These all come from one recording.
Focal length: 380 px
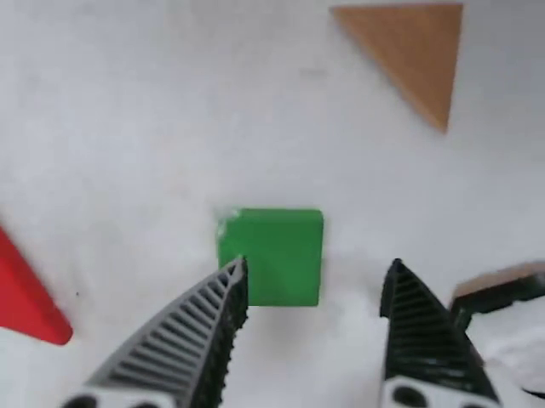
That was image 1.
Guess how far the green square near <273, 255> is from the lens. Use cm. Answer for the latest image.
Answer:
The green square near <273, 255> has a depth from the camera of 13.5 centimetres.
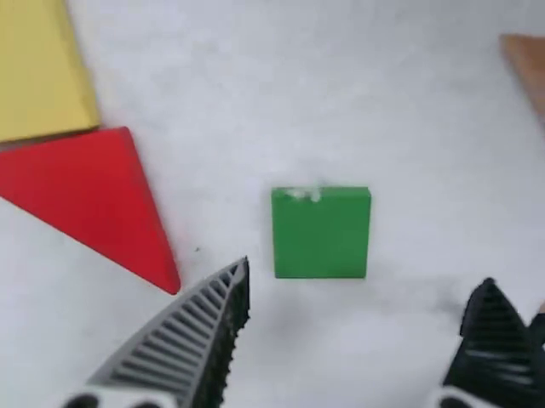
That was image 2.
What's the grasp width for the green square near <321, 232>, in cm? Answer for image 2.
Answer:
For the green square near <321, 232>, the width is 3.5 centimetres.
